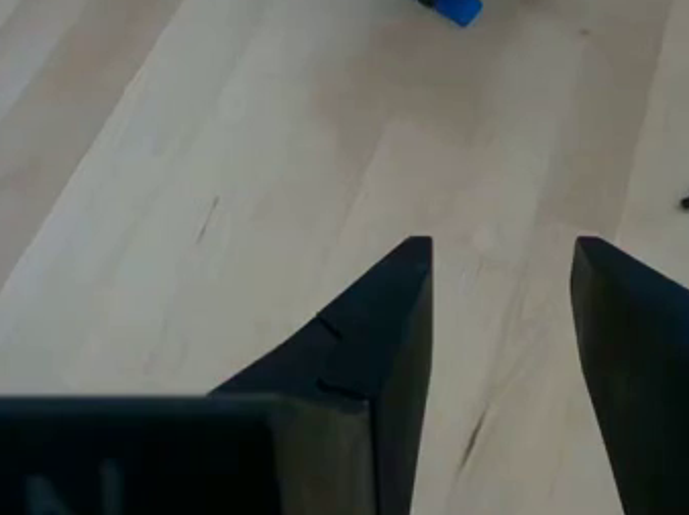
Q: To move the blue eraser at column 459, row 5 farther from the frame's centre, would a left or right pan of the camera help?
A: left
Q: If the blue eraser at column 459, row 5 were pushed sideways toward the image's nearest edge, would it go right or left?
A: right
